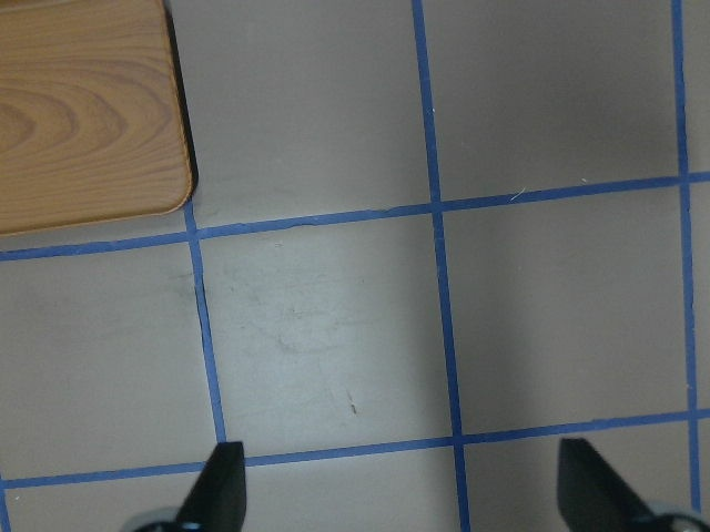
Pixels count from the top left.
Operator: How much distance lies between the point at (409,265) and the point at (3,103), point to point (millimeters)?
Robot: 421 mm
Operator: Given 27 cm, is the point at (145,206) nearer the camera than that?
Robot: no
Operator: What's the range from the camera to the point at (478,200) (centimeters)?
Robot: The point at (478,200) sits about 50.0 cm away.
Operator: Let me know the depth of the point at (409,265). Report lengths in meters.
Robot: Roughly 0.507 m from the viewpoint.
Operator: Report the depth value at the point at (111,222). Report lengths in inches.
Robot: That's 19.8 in.
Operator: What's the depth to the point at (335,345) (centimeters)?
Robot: Roughly 51.6 cm.
